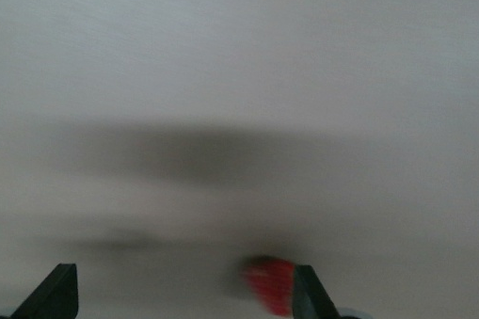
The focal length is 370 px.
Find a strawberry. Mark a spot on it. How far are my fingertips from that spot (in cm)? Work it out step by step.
Where the fingertips would meet: at (186, 272), depth ≈ 16.4 cm
Strawberry: at (267, 276), depth ≈ 21.4 cm
Ahead = object depth − fingertip depth = 21.4 − 16.4 = 5.0 cm
Right of the fingertips ≈ 4.5 cm
Down from the fingertips ≈ 2.1 cm
Total distance = √(ahead² + right² + down²) = √(5.0² + 4.5² + 2.1²) = 7.0 cm
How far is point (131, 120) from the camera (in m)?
0.201
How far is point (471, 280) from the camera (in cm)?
23.5
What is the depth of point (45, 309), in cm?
12.1
